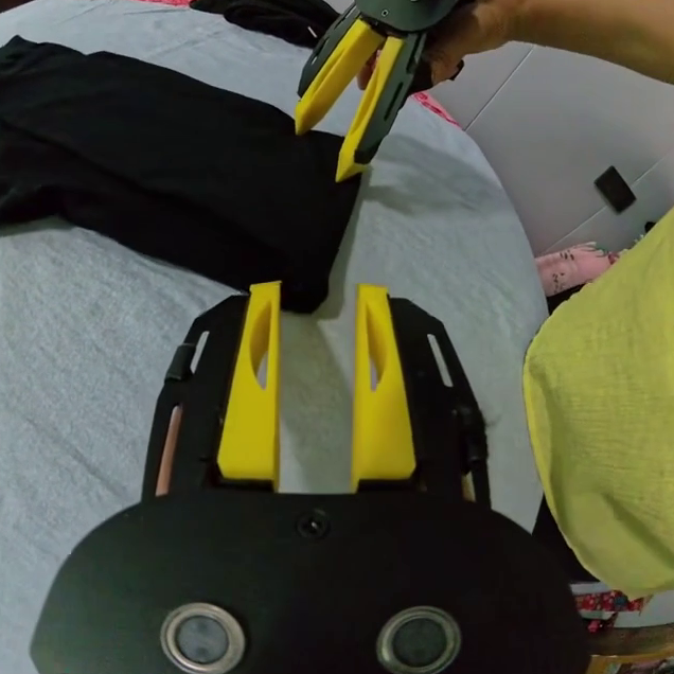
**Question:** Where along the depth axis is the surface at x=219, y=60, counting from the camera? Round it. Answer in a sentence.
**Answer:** The picture puts the surface at x=219, y=60 at a depth of 27 centimeters.

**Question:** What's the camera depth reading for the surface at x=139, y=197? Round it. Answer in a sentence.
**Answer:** The camera is separated from the surface at x=139, y=197 by 16 centimeters.

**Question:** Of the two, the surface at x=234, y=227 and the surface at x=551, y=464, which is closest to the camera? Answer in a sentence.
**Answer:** Looking at the surface at x=234, y=227 and the surface at x=551, y=464, what sits nearer the lens is the surface at x=234, y=227.

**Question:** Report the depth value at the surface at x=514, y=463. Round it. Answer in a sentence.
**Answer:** From the lens, the surface at x=514, y=463 is about 24 centimeters away.

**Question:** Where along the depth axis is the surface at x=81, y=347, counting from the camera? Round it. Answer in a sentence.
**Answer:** The depth of the surface at x=81, y=347 is 14 centimeters.

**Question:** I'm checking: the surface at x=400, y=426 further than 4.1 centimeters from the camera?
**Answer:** Yes

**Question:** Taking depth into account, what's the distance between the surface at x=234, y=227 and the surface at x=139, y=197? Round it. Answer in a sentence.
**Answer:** Taking depth into account, the surface at x=234, y=227 and the surface at x=139, y=197 are 7 centimeters apart.

